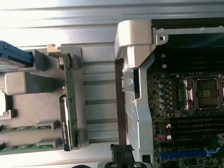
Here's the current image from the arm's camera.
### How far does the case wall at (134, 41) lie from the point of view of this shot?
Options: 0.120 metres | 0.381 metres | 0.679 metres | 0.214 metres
0.214 metres

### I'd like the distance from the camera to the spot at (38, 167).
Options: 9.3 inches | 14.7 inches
14.7 inches

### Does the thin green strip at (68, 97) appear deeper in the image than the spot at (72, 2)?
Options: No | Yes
No

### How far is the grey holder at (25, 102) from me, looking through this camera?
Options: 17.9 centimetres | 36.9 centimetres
36.9 centimetres

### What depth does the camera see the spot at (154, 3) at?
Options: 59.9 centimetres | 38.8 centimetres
38.8 centimetres

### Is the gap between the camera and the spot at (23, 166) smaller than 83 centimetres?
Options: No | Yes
Yes

